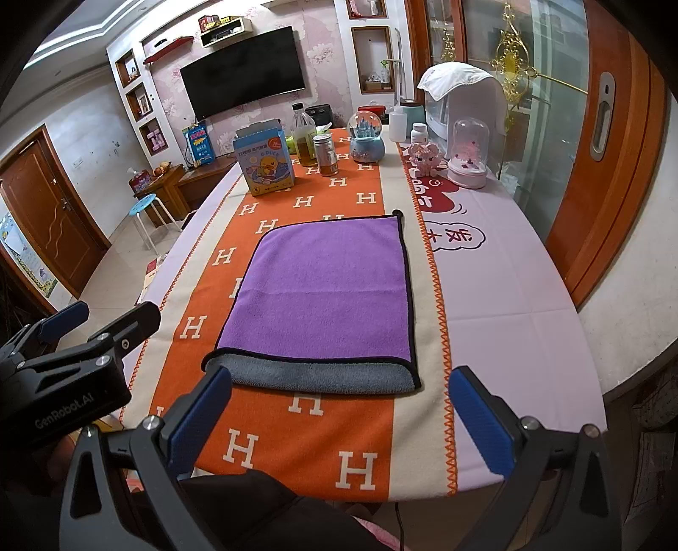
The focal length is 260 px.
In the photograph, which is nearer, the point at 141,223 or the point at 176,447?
the point at 176,447

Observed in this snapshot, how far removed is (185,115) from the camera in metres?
1.782

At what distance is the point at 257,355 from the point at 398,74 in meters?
2.167

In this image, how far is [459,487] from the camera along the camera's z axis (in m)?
0.206

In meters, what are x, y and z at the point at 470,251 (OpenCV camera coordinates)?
(0.233, -0.071, 0.420)

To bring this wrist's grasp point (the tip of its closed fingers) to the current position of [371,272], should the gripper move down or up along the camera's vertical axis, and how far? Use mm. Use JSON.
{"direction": "up", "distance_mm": 67}

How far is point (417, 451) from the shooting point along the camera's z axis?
244 mm

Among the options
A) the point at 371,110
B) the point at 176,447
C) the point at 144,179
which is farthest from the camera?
the point at 144,179

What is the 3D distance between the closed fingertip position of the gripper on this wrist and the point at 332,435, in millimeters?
195

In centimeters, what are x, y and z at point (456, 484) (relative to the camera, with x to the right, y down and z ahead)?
(13.1, 21.6, 20.8)

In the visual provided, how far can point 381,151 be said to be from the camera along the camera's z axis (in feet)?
2.159

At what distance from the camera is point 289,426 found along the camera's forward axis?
11.21 inches

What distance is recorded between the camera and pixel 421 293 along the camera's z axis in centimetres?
37.9

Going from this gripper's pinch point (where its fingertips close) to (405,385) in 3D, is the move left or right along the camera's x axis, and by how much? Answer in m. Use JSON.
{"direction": "right", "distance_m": 0.076}

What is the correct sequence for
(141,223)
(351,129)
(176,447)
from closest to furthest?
1. (176,447)
2. (351,129)
3. (141,223)

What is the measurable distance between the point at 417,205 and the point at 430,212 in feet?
0.114

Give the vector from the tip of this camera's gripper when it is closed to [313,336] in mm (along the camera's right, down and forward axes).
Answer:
(-38, 26, 227)

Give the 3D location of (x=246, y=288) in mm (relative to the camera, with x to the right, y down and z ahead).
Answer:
(-161, -6, 427)

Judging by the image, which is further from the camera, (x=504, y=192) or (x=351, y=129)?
(x=351, y=129)

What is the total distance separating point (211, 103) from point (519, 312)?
2.689 m

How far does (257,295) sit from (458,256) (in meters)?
0.350

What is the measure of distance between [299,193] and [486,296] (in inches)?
19.35

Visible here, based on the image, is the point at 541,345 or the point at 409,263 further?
the point at 409,263

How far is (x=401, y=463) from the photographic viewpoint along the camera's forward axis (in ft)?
0.782

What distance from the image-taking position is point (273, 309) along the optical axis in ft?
1.296

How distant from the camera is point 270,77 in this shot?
1577mm

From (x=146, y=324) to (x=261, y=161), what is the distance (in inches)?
23.06
